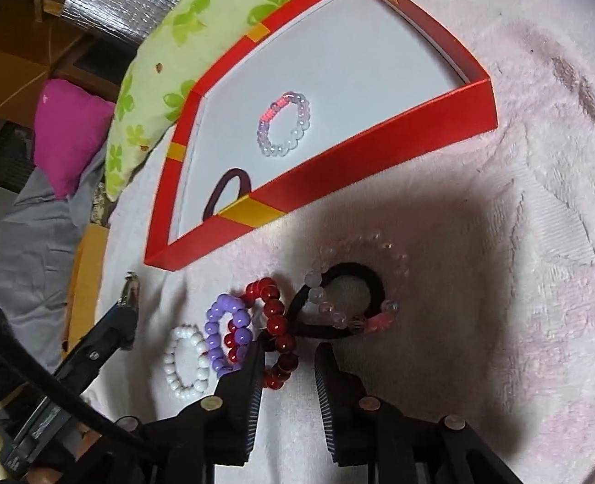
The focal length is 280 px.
* **pixel (250, 104) depth (from camera) (millimetres):** 237
* **spatial distance pixel (226, 350) to pixel (285, 166) (millimetres):** 119
* **pixel (226, 350) depth estimate (millimetres):** 159
* **point-to-point distance pixel (143, 176)–pixel (211, 90) (millimetres):** 225
